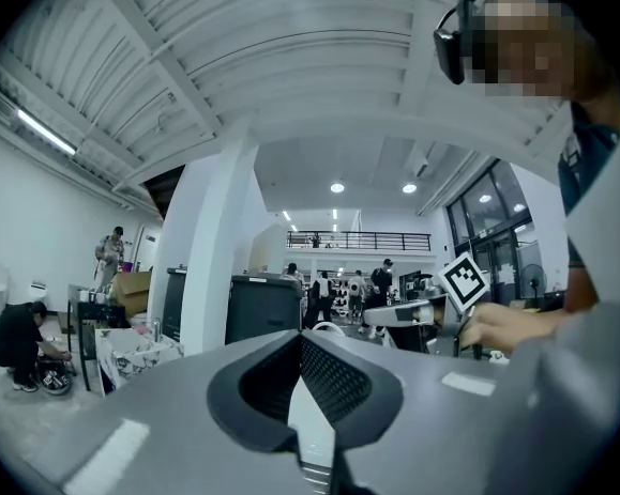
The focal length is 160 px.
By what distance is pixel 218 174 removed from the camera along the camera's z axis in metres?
1.127

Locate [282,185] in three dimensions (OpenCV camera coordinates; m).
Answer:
(-1.119, -2.546, 6.323)

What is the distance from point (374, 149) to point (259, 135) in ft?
14.332

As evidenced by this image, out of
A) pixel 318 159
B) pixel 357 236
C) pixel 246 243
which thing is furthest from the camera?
pixel 357 236

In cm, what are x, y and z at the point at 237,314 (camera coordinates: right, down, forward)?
(-55.2, 51.2, 109.9)

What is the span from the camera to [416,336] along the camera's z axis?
0.681 feet

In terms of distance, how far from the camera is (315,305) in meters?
2.513

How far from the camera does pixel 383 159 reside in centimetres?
476.4

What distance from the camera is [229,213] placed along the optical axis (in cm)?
110.2

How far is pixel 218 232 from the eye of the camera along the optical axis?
993 mm

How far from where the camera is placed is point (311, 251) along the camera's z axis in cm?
658.9

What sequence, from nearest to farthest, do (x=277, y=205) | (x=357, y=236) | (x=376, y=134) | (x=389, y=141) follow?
1. (x=376, y=134)
2. (x=389, y=141)
3. (x=357, y=236)
4. (x=277, y=205)

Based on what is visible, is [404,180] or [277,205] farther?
[277,205]

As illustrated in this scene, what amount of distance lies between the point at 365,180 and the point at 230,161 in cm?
555.4

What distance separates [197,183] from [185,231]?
618mm

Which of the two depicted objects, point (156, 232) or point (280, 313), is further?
point (156, 232)

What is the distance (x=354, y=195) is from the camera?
639.5 cm

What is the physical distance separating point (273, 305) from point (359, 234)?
5910mm

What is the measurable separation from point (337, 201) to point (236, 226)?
20.034 feet

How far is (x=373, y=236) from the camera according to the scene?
6362 mm

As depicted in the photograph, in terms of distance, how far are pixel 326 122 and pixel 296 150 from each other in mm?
3988

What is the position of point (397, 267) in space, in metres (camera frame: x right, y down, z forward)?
(3.779, 0.847, 6.462)

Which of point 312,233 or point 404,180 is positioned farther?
point 312,233
